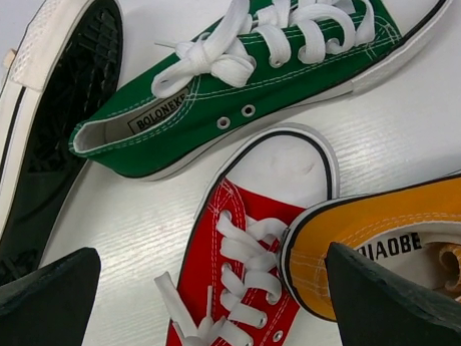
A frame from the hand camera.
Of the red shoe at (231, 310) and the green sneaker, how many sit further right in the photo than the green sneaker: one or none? none
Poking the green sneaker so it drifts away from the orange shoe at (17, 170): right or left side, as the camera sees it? left
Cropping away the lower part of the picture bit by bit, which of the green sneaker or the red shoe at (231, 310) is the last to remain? the green sneaker
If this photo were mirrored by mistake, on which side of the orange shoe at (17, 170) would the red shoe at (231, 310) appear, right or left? left
